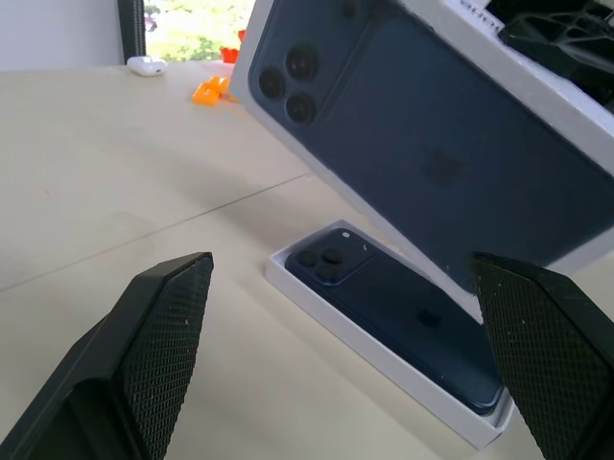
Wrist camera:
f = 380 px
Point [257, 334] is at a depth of 21.9 cm.
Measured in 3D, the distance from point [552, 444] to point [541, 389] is 0.9 cm.
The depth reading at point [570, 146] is 11.8 cm.
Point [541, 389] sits 7.0 cm from the camera.
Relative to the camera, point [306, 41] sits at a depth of 15.5 cm.
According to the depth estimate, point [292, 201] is 33.9 cm from the camera.
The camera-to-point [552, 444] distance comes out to 6.7 cm.
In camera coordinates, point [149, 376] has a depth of 6.4 cm.
